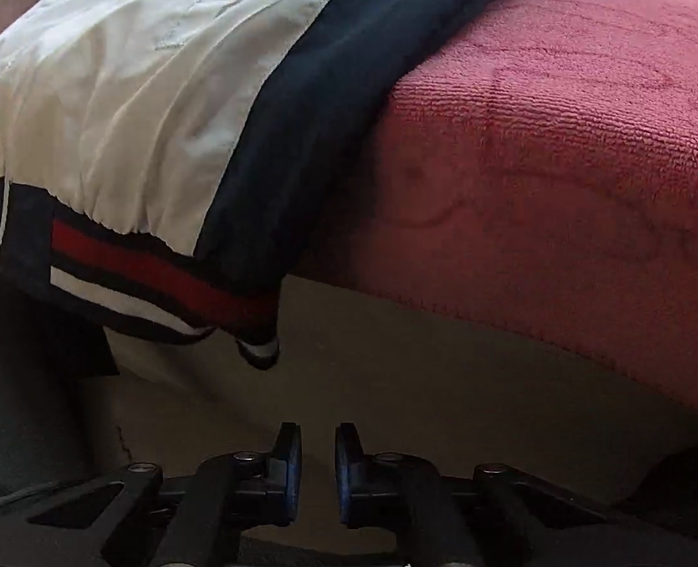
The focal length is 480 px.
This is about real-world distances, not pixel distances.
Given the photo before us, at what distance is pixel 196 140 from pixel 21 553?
0.332 ft

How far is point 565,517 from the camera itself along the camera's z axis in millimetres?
74

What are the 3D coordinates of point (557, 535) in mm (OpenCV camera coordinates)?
(33, 38, 61)

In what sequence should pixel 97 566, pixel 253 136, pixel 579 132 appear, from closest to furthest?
pixel 97 566 → pixel 579 132 → pixel 253 136

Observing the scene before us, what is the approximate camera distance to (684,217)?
0.272 feet

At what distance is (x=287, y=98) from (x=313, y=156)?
1.6 cm

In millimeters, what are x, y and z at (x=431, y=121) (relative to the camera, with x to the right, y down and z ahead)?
(19, -37, 105)

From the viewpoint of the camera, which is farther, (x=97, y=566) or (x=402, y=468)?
(x=402, y=468)

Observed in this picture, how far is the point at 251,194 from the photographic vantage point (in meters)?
0.112

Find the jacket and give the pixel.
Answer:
(156, 71)

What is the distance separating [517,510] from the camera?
0.072m

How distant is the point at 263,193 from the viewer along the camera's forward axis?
112 mm

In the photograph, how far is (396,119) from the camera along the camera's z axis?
0.108 meters

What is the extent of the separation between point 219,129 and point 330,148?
3.1 centimetres

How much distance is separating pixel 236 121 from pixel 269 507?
9.1cm

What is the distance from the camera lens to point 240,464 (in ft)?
0.299

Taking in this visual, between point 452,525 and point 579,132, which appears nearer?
point 452,525

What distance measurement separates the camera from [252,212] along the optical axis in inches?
4.46
